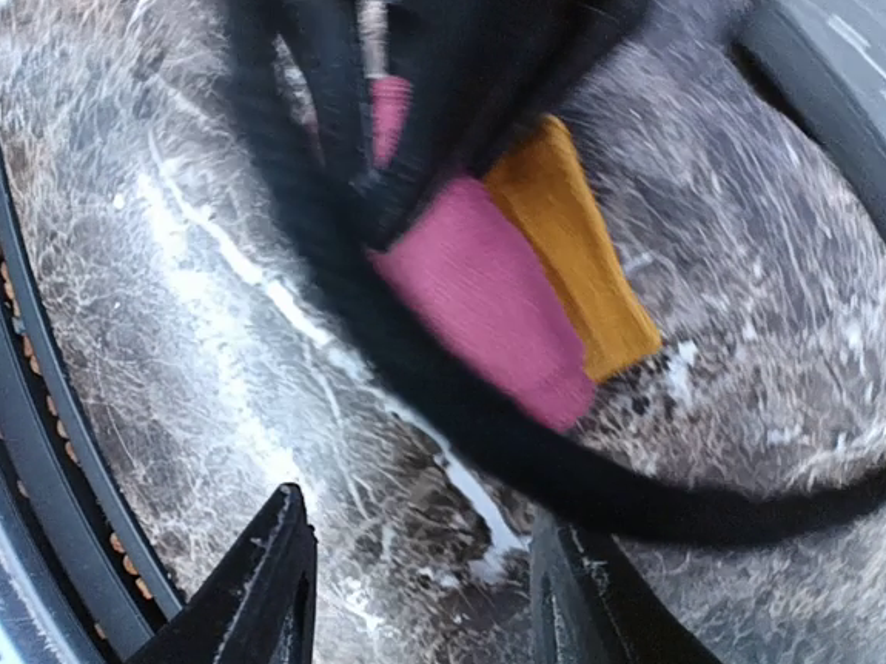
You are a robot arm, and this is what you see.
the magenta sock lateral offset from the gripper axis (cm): right by 0.7
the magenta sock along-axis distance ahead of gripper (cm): 4.7
